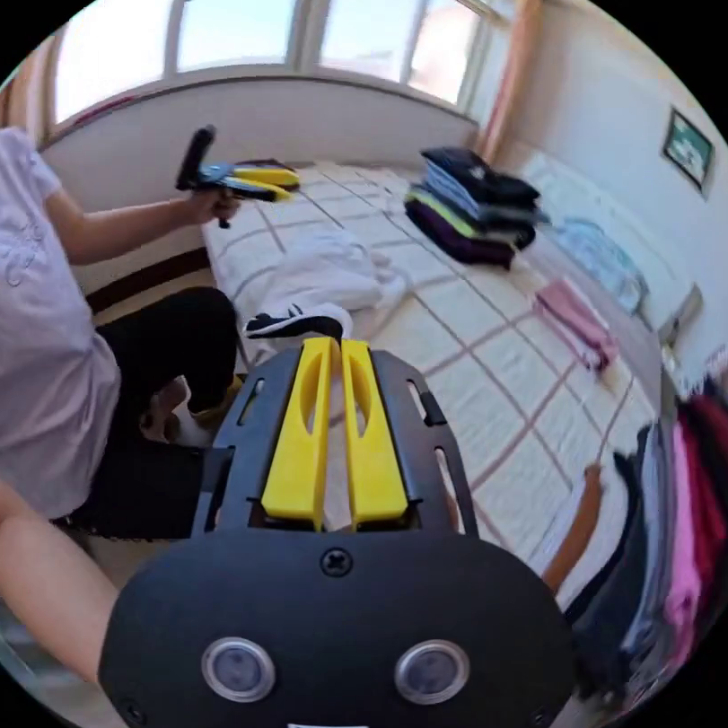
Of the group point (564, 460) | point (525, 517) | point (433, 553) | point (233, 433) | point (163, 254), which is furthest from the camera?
point (163, 254)

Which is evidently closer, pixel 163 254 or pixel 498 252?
pixel 498 252

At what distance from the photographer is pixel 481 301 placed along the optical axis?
60.9cm

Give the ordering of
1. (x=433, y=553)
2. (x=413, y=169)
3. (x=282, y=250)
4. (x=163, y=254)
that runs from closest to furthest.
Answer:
(x=433, y=553) → (x=282, y=250) → (x=163, y=254) → (x=413, y=169)

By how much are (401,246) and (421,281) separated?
0.557 ft

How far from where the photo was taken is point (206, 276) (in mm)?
1391

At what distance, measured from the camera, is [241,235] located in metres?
0.619

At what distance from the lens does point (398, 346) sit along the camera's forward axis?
455mm

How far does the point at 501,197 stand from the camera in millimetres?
573

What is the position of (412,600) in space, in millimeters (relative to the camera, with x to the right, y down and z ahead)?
(11, 47, 37)

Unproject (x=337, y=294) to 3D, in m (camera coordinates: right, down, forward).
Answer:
(-0.052, -0.141, 0.503)

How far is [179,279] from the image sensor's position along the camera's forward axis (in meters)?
1.344

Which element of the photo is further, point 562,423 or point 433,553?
point 562,423

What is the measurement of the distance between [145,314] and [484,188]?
2.903 ft

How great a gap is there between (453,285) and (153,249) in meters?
1.654

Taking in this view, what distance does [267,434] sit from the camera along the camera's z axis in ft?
0.241

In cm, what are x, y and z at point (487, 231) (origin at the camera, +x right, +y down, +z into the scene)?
(37.0, -39.3, 64.8)

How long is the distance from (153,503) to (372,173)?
1.578 metres

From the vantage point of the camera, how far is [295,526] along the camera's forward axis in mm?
57

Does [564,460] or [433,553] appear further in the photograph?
[564,460]

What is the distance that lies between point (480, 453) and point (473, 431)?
0.126 ft

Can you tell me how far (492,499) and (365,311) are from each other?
0.394 metres

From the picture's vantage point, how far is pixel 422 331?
1.615 ft
